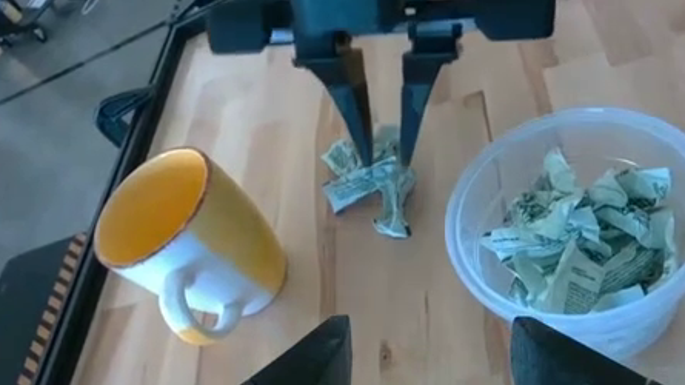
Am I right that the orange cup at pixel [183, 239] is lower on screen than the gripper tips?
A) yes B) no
B) no
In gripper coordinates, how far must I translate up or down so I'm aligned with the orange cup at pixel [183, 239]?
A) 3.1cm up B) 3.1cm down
B) 3.1cm down
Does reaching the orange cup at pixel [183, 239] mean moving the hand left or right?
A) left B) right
A) left
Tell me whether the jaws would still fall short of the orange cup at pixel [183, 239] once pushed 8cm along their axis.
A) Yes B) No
A) Yes
